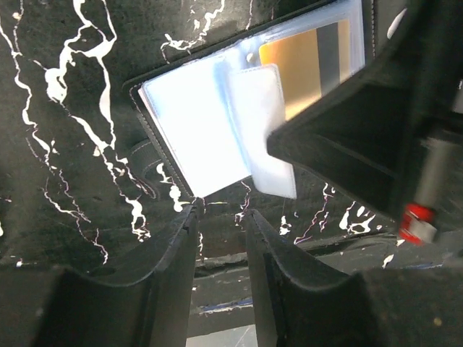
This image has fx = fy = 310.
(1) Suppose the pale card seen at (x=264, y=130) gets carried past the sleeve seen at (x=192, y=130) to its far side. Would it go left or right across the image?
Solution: left
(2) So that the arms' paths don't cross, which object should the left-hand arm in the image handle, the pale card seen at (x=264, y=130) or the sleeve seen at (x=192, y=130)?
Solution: the sleeve
